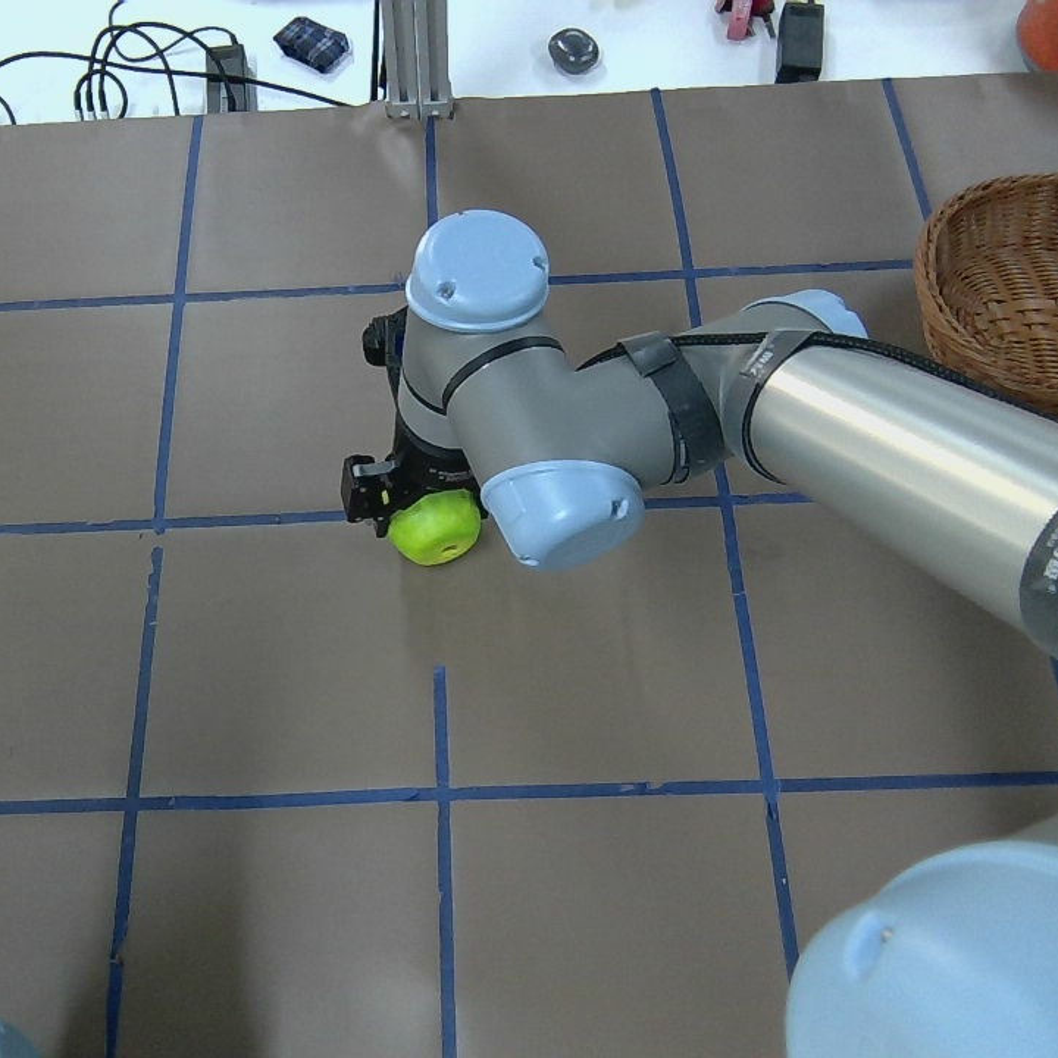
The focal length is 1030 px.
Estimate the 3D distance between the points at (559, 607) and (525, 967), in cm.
27.5
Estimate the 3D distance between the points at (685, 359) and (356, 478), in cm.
27.9
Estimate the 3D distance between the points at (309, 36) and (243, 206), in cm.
31.4
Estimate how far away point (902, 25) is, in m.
1.201
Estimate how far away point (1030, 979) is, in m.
0.190
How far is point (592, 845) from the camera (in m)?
0.766
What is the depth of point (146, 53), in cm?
122.5
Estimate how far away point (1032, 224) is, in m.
0.937
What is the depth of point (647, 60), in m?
1.196
